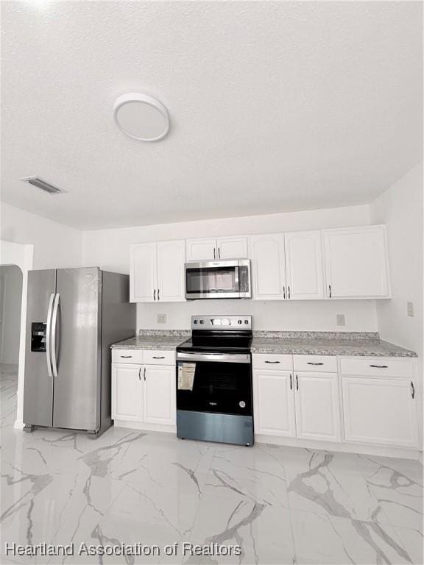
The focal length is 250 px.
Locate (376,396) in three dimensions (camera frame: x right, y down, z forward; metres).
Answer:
(1.44, 1.00, 2.21)

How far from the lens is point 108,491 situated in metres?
1.85

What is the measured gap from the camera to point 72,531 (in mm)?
1544

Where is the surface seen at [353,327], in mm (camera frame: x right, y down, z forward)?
(1623, 519, 2895)

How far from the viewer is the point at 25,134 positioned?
1588 mm

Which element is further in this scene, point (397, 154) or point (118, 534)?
point (397, 154)

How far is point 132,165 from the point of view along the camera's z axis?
77.3 inches

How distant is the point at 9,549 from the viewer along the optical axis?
4.76 ft

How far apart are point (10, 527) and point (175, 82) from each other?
274 centimetres

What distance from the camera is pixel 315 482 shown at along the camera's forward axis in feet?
6.35

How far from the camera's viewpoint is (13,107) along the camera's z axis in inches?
53.6

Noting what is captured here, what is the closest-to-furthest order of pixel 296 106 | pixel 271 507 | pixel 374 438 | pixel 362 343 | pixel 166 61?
pixel 166 61 < pixel 296 106 < pixel 271 507 < pixel 374 438 < pixel 362 343

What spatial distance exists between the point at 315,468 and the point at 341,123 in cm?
258

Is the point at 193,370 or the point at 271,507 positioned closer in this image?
the point at 271,507

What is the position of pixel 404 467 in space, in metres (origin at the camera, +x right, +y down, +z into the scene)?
(1.59, 1.53, 2.08)

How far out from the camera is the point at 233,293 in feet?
9.12

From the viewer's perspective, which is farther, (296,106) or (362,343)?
(362,343)

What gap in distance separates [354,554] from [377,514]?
378 mm

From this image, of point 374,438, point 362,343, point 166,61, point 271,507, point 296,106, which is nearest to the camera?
point 166,61

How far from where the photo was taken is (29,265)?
295cm

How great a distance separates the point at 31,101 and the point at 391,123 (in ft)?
6.74

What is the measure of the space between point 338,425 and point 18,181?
11.7ft

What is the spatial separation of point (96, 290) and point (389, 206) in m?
3.10
